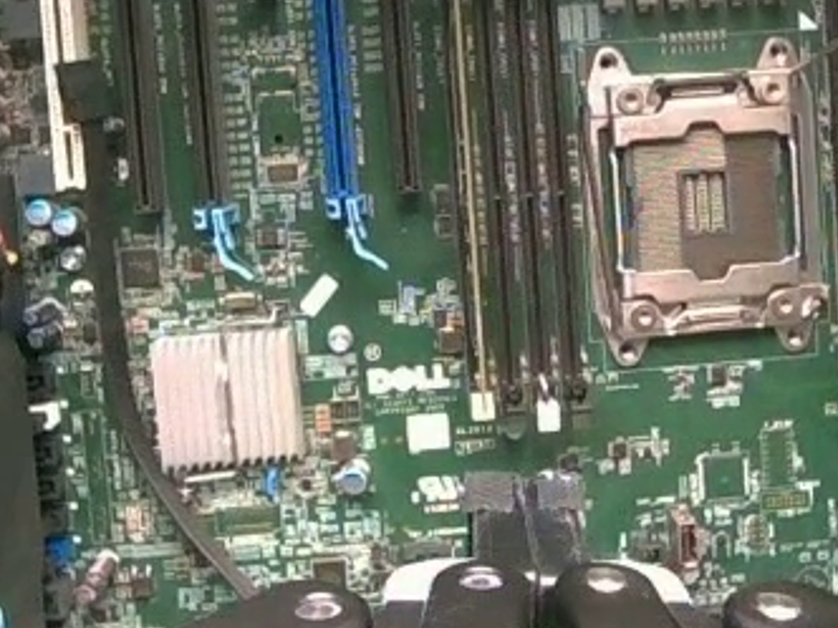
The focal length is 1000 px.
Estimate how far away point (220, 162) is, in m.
0.313
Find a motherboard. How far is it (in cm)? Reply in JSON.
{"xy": [531, 172], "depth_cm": 32.1}
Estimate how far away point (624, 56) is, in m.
0.323
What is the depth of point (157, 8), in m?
0.315
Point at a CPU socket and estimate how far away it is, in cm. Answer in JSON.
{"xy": [705, 162], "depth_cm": 32.4}
